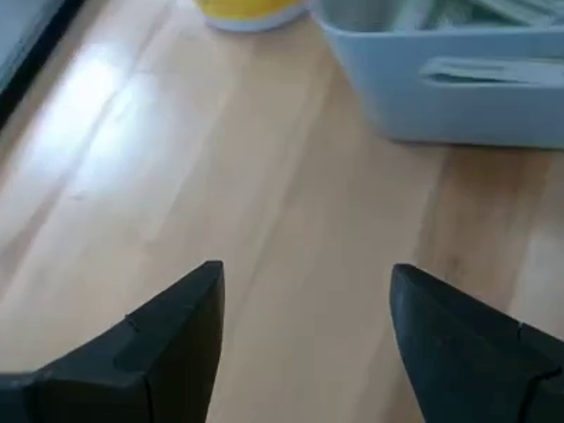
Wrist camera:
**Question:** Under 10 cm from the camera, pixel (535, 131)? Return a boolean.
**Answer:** false

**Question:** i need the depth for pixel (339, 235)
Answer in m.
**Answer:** about 0.220 m

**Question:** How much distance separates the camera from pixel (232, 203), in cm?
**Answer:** about 24.9 cm

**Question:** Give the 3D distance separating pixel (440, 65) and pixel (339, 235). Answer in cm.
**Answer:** about 9.0 cm

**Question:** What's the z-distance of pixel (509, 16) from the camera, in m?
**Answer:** about 0.217 m

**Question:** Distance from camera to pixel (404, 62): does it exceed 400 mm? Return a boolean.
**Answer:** false

